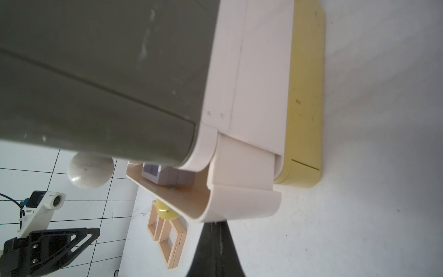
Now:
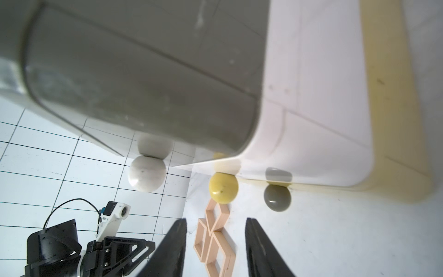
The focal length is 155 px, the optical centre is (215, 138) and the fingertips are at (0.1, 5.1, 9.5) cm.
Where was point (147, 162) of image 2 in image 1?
[91, 159]
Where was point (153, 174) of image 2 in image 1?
[98, 171]
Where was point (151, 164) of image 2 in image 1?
[96, 161]
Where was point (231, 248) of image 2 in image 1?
[183, 226]
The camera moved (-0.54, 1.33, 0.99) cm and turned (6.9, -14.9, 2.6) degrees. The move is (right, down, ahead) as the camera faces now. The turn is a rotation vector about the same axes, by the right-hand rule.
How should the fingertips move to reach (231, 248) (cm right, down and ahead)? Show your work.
Match in image 1: (183, 226)
Lens distortion: small
Without the rotation = (183, 226) rotated by (-6.9, 14.9, -2.6) degrees = (228, 251)
Parallax in x = 228 - 231 = -3 px, too small to triangulate
Depth by eye ≈ 28.8 cm
Right of the camera ≈ 3.0 cm
Down from the camera ≈ 19.1 cm
From the fingertips = (right, down, depth) - fingertips = (3.0, 19.1, 28.8) - (0.1, 5.1, 9.5) = (2.9, 14.0, 19.3) cm
Between the fingers? no
